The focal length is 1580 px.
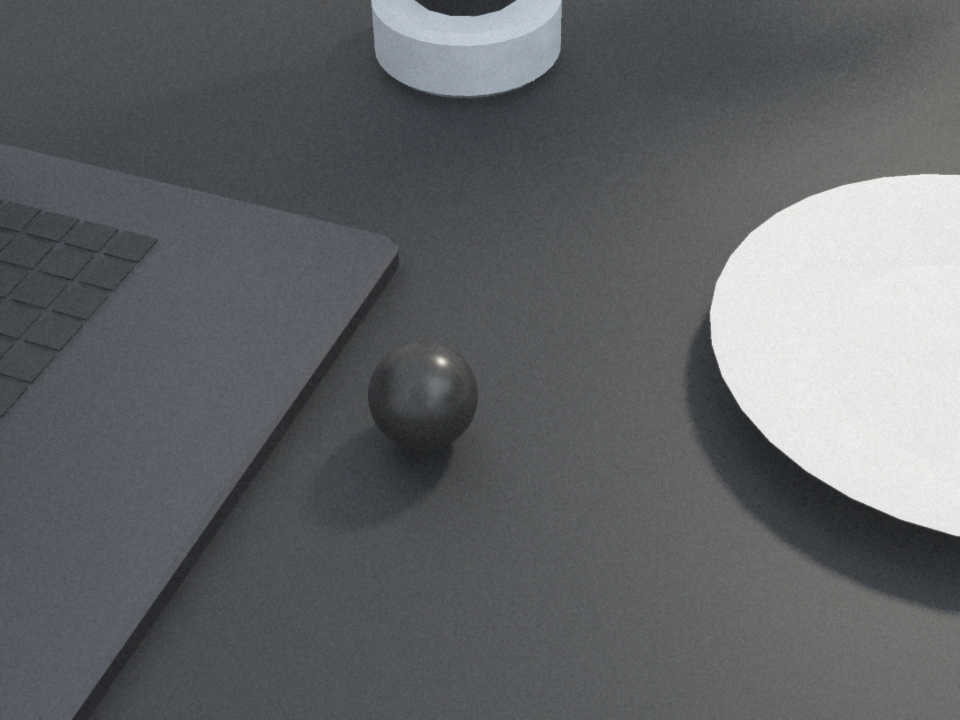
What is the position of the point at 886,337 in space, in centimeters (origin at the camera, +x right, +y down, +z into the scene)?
(15.8, -0.9, 61.1)

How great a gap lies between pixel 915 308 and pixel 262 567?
276 millimetres

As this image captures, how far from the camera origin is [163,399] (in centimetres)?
58.1

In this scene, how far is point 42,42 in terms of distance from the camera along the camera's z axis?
31.12 inches

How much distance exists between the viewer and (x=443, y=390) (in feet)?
1.806

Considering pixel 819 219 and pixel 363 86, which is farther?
pixel 363 86

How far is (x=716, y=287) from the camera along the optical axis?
2.016 ft

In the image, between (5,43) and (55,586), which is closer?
(55,586)

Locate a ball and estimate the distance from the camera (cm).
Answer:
(423, 395), 54.9 cm

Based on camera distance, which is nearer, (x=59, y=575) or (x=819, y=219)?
(x=59, y=575)

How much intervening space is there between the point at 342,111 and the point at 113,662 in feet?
1.070

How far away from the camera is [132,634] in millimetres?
505

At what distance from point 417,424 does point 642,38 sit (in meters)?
0.312

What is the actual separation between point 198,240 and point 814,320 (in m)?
0.252

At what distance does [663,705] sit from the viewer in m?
0.493

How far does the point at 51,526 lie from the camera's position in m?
0.536

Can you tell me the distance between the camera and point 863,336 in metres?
0.612

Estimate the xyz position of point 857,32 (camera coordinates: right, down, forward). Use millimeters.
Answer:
(188, -163, 783)
